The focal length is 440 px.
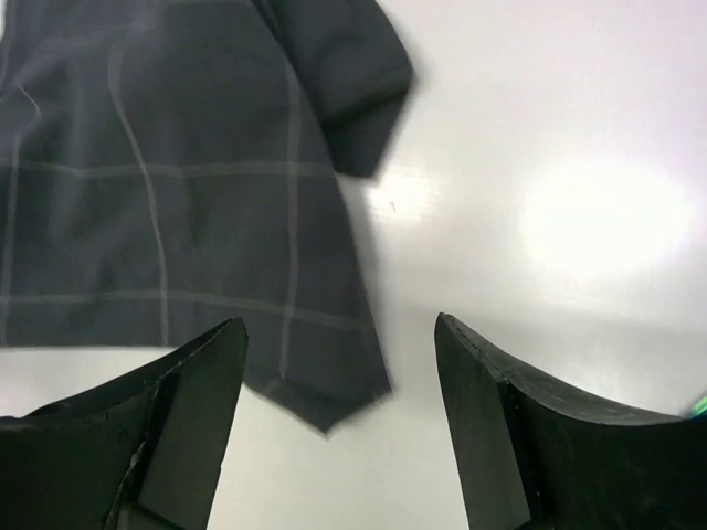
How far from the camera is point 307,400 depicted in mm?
295

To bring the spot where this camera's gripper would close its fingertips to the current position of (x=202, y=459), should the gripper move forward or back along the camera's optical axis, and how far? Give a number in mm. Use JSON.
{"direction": "back", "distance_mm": 44}

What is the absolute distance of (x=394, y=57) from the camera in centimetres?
25.1

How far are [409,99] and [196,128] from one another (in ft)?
0.42

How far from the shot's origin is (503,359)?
0.10 metres

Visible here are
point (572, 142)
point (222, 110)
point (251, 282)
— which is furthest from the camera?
point (251, 282)

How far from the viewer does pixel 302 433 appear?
299 mm

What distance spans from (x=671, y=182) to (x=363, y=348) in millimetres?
190

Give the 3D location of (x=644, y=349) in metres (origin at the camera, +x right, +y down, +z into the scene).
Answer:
(0.153, 0.043, 0.228)

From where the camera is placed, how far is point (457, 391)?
117 millimetres

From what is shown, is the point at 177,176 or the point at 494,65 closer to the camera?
the point at 494,65

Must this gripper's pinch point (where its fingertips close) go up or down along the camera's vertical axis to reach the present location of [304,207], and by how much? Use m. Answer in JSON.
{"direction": "up", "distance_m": 0.056}

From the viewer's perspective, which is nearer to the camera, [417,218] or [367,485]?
[417,218]

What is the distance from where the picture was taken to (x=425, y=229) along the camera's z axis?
0.26 metres

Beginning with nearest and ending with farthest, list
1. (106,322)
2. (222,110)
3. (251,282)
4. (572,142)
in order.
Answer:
1. (572,142)
2. (222,110)
3. (251,282)
4. (106,322)

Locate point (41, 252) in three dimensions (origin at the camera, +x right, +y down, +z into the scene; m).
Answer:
(-0.229, -0.012, 0.314)

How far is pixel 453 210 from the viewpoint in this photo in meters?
0.25

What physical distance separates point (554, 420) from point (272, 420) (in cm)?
27.1

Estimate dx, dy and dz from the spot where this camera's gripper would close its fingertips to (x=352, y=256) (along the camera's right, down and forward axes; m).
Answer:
(0.004, -0.026, 0.117)

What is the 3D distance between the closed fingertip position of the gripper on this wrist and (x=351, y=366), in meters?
0.14

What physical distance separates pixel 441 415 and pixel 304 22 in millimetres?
254

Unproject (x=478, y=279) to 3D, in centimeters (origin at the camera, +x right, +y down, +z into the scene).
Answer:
(7.1, 0.7, 25.1)

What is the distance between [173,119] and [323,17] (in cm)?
11.0

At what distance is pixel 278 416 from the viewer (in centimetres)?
30.3

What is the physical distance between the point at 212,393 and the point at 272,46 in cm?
21.1

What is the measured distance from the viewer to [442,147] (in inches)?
9.86

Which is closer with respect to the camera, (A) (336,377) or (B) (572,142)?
(B) (572,142)
